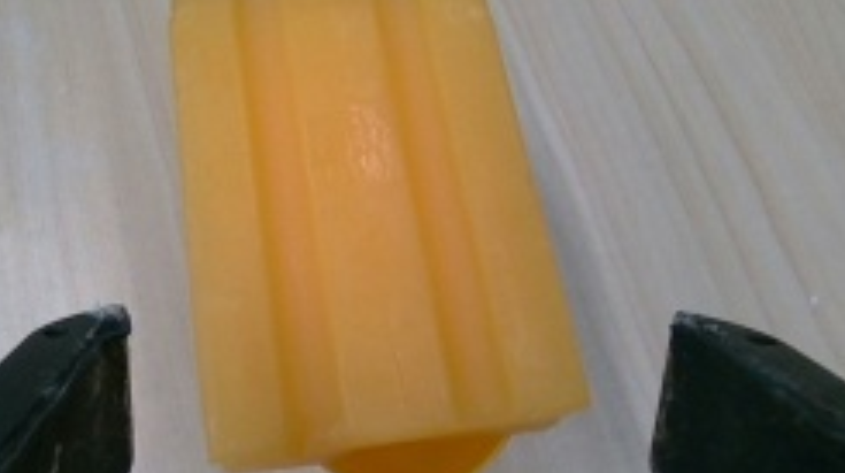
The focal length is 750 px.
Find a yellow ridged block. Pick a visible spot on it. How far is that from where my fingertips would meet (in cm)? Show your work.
Where the fingertips would meet: pixel (378, 340), depth ≈ 11.2 cm
Yellow ridged block: pixel (384, 333), depth ≈ 13.9 cm
Forward = object depth - fingertip depth = 13.9 - 11.2 = 2.7 cm
Right of the fingertips ≈ 0.3 cm
Down from the fingertips ≈ 0.0 cm
Straight-line distance = sqrt(forward^2 + right^2 + down^2) = sqrt(2.7^2 + 0.3^2 + 0.0^2) = 2.7 cm
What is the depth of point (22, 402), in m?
0.072
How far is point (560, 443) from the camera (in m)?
0.217
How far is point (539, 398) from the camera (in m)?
0.137
